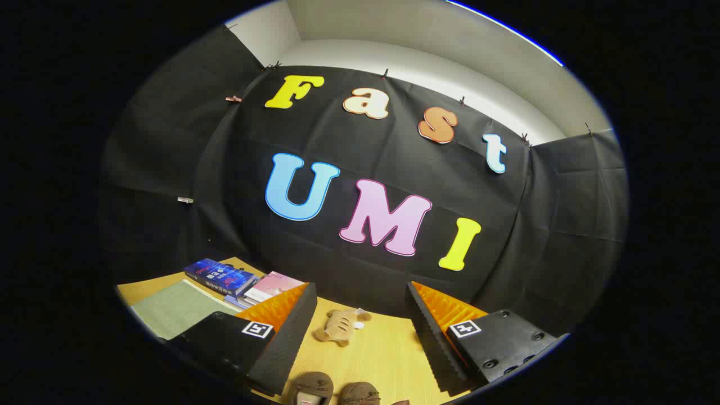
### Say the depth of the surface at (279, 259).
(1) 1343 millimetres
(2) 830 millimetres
2

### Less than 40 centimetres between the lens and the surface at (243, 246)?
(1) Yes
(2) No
2

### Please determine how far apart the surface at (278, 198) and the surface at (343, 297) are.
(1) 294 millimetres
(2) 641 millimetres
2

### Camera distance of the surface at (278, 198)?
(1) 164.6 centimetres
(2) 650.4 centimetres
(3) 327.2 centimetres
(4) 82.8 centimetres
4

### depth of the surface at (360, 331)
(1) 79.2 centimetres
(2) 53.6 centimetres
2

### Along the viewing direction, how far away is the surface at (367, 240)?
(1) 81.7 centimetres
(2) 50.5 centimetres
1

